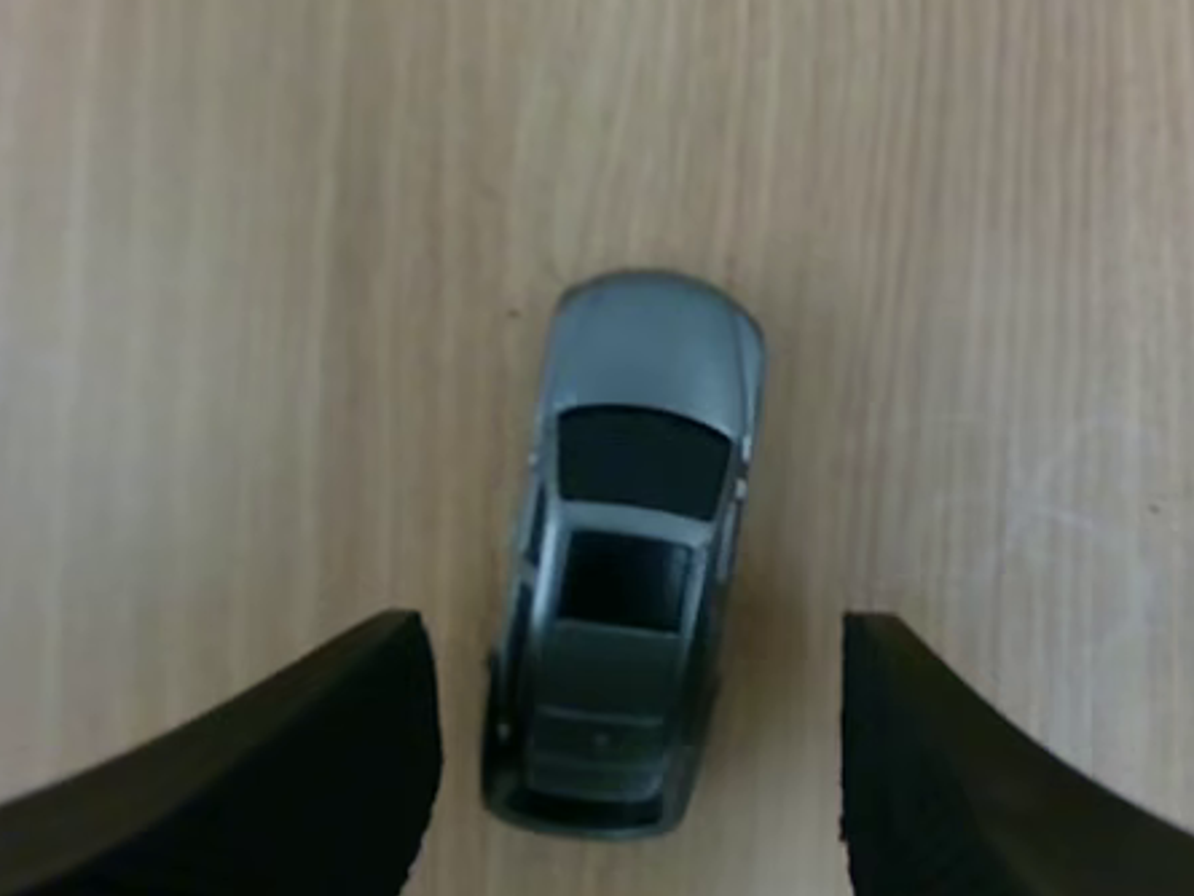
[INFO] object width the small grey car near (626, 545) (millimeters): 25
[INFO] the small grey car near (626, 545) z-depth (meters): 0.118
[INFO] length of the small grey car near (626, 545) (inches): 2.6
